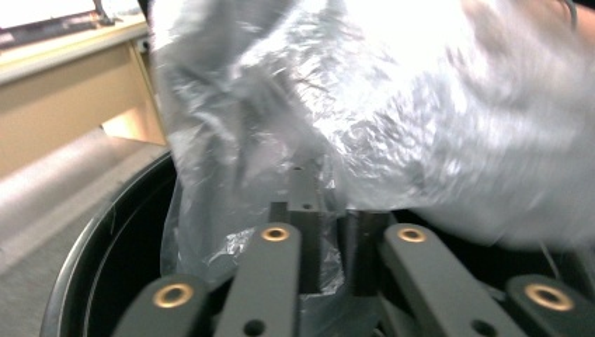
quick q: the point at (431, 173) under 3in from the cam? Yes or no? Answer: no
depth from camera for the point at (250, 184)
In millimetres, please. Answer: 115mm
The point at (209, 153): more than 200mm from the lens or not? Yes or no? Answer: no
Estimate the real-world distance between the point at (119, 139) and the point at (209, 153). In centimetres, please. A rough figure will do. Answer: 238cm
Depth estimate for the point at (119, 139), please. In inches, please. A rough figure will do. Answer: 85in
